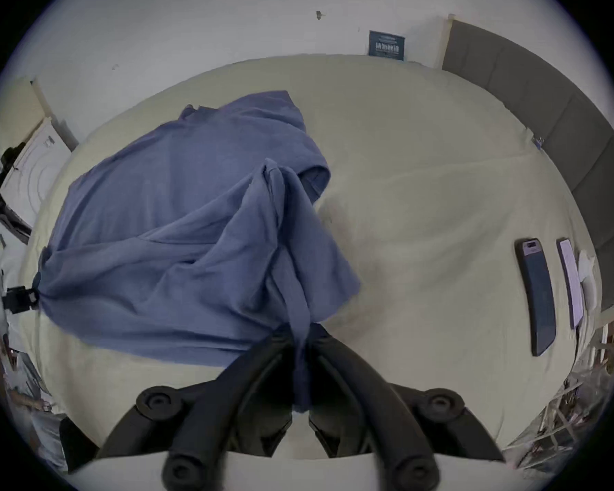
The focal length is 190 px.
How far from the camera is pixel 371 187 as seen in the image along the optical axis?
0.595ft

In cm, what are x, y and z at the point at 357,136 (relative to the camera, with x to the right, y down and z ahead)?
(6.4, -13.6, 21.5)

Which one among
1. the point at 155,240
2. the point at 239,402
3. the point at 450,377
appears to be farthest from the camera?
the point at 155,240

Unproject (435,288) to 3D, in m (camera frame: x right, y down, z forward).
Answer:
(0.110, 0.037, 0.141)

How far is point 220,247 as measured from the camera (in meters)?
0.154

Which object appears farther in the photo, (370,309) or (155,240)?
(155,240)

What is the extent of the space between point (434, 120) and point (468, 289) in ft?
0.926

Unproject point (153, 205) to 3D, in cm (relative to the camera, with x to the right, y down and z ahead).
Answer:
(-18.2, -4.6, 18.0)

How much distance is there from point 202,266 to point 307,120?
0.751 ft

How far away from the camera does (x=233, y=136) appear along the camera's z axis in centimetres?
20.7

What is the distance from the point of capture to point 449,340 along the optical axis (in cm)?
12.3

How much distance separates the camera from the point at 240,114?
0.220 m

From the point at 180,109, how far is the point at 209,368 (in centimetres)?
50.5

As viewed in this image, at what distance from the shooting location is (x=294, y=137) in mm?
198

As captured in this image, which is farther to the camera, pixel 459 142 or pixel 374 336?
pixel 459 142

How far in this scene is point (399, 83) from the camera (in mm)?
322

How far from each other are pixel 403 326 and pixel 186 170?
0.276m

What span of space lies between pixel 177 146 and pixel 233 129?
0.090 m

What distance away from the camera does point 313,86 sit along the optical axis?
303 millimetres

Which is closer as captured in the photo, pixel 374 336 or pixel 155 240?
pixel 374 336

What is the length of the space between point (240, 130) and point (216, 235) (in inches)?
5.59

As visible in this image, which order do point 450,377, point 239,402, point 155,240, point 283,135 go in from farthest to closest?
point 283,135 > point 155,240 > point 450,377 > point 239,402

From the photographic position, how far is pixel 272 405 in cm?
6.3
